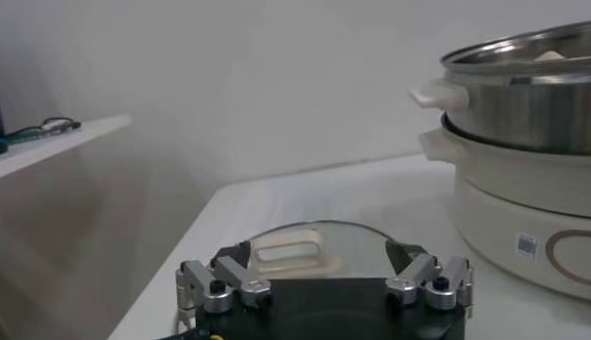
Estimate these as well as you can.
What's the distance from my viewpoint to the cover seen at <308, 246>? Answer in centimeters.
Answer: Approximately 38.9 centimeters.
What's the distance from my viewpoint to the spot at pixel <97, 253>? Answer in centimeters.
Answer: Approximately 90.6 centimeters.
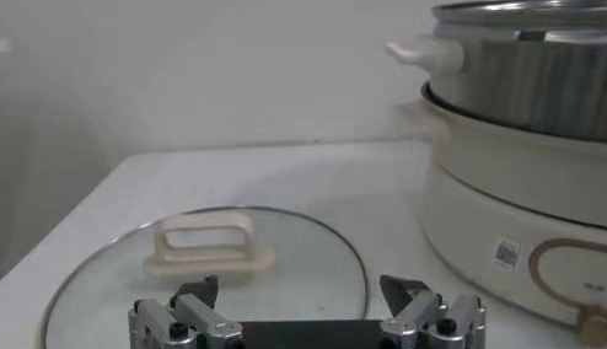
What's the distance from my viewpoint to the spot at pixel <59, 84>? Answer in centimeters.
Answer: Approximately 66.6 centimeters.
What's the distance from my viewpoint to the cover seen at <251, 280>? Answer in centimeters.
Answer: Approximately 36.7 centimeters.
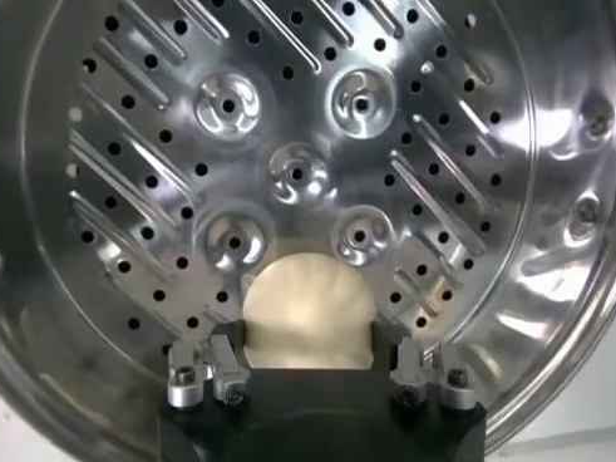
What's the distance from my viewpoint to the steamer seen at <132, 188>? Answer in centimeters.
Answer: Approximately 21.2 centimeters.
What's the distance from my viewpoint to the pale bun seen at <306, 314>? Answer in centimeters.
Answer: Approximately 22.6 centimeters.
